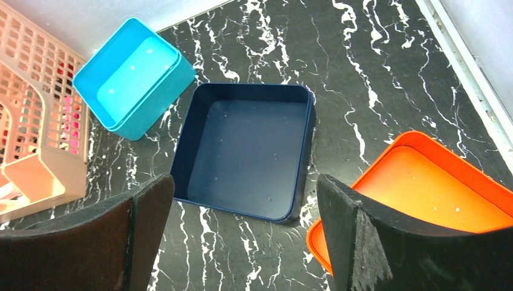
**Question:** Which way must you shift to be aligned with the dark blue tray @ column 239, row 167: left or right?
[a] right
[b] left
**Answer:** b

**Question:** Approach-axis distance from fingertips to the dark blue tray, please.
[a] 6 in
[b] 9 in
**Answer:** a

